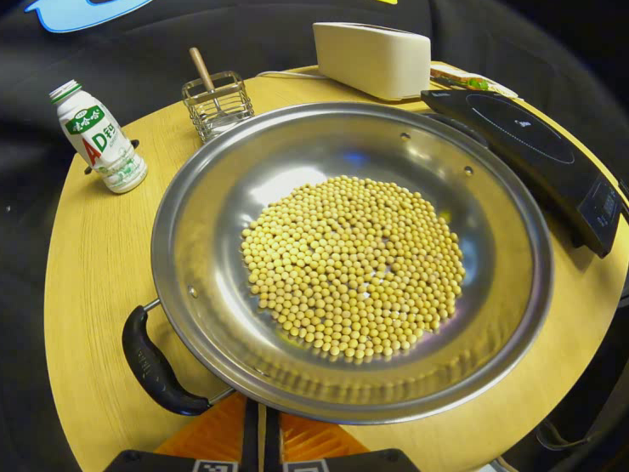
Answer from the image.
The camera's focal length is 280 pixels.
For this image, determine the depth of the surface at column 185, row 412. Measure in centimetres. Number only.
10.2
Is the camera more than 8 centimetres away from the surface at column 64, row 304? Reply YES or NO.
YES
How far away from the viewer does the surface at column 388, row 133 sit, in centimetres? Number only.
22.2
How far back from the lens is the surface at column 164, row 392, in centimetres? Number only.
10.2
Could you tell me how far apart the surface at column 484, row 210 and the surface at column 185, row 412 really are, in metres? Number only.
0.264
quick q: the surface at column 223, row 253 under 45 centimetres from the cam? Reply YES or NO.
YES
